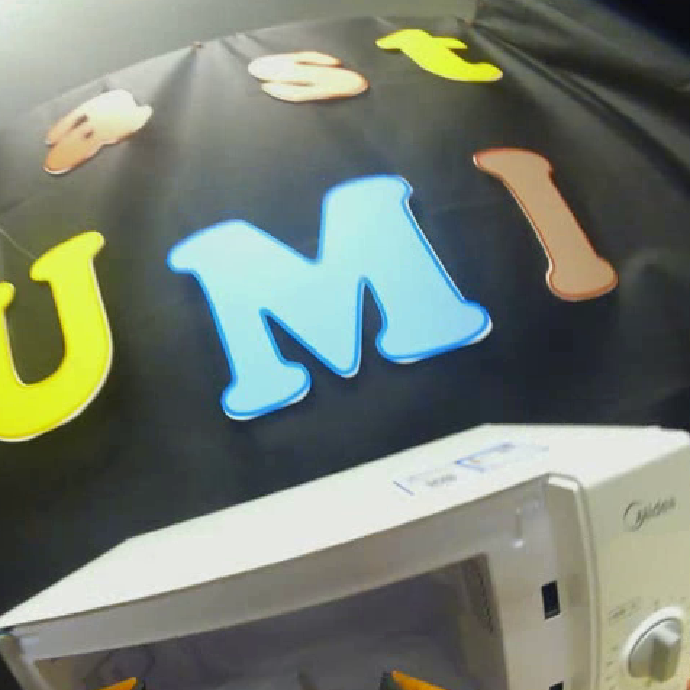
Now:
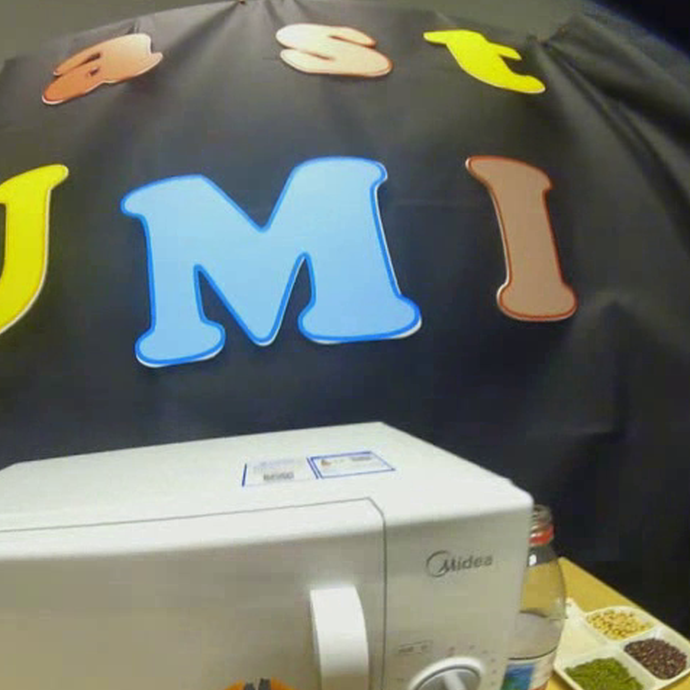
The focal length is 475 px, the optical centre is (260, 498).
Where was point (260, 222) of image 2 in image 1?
[310, 255]
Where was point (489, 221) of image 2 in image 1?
[514, 211]
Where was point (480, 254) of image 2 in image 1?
[518, 245]
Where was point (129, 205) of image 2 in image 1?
[176, 261]
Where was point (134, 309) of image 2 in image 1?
[210, 365]
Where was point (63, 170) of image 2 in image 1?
[97, 237]
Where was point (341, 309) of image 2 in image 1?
[414, 325]
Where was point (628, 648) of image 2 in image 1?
out of view
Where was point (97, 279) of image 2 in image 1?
[164, 340]
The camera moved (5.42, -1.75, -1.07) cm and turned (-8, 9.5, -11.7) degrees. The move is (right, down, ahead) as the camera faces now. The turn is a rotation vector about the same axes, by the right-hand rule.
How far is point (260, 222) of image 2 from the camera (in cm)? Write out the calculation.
Same point in image 1: (310, 255)
Lens distortion: too large to triangulate
Estimated depth ≈ 49.8 cm
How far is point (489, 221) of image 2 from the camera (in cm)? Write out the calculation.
Same point in image 1: (514, 211)
Lens distortion: too large to triangulate
Estimated depth ≈ 46.6 cm
